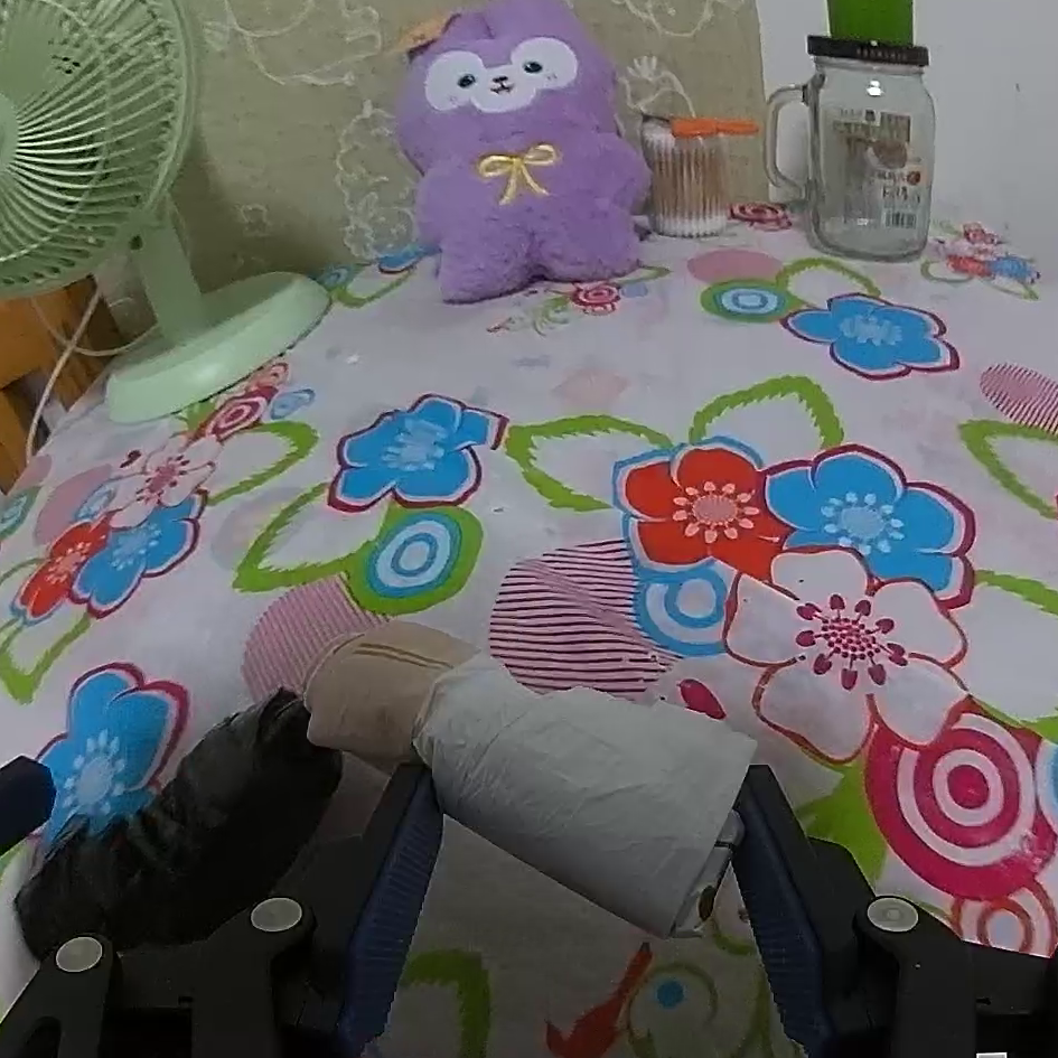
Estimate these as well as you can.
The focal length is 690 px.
Using depth, how far is the white roll at (604, 793) from the purple plush at (505, 116) (millimeters)?
371mm

Jaw opening for the white roll at (604, 793) (millimeters)?
32mm

From this vantage point, how far off is the purple plush (millimeters)?
313mm

